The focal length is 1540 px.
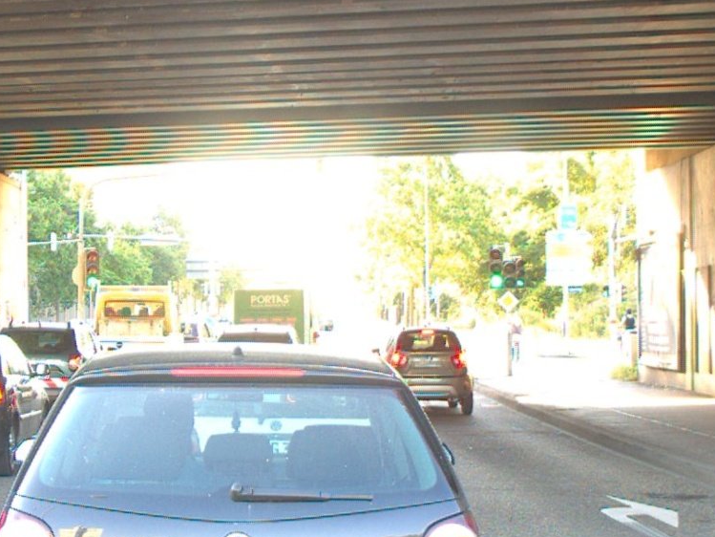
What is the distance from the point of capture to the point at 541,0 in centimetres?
1841

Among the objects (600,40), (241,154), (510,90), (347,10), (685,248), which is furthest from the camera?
(241,154)

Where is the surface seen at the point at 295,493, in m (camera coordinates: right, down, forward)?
(-0.18, 0.61, 4.35)

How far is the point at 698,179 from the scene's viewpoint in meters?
31.7

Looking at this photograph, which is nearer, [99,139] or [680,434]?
[680,434]

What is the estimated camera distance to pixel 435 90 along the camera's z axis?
84.0 feet

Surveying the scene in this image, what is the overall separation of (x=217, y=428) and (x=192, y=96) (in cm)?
2169

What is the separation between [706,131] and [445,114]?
653 cm

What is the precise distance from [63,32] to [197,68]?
3.35 m

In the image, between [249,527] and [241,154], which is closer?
[249,527]

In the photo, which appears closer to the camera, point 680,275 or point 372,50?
point 372,50

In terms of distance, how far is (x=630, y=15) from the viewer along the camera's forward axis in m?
19.7

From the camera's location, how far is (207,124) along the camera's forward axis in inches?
1166

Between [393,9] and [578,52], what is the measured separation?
4529 mm

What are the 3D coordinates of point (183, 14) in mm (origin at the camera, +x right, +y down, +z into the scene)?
(-2099, -2916, 18590)

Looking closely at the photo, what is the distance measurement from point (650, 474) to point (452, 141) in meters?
17.5

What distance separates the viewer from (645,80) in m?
25.2

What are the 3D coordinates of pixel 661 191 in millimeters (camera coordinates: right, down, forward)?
(6683, -1604, 35053)

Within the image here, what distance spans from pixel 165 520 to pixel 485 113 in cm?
2506

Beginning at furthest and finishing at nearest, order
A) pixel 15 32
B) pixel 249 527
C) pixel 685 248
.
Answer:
pixel 685 248
pixel 15 32
pixel 249 527

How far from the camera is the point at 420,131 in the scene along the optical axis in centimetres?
3203

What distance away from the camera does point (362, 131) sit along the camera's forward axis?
3134 centimetres

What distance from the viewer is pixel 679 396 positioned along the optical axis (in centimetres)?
2982
